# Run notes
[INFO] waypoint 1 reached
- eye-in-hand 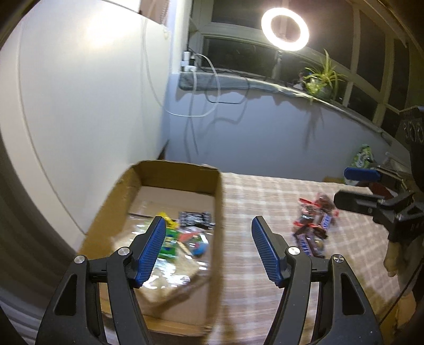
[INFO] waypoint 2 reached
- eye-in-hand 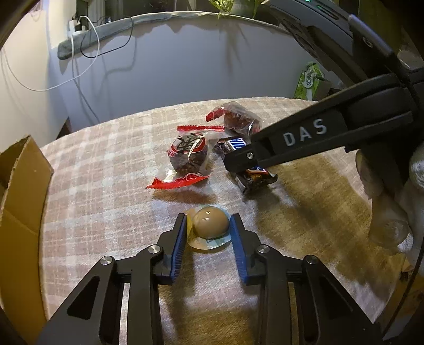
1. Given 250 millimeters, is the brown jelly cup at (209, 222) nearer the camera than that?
Yes
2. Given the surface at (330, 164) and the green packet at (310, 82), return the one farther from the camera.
green packet at (310, 82)
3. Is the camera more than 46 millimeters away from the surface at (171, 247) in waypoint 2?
Yes
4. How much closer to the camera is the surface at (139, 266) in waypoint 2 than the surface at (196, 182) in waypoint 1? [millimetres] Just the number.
253
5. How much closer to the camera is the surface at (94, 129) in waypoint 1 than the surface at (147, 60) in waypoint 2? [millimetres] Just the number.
219
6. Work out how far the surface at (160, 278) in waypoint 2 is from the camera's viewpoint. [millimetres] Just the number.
65
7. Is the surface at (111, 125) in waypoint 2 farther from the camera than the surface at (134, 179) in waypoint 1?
No
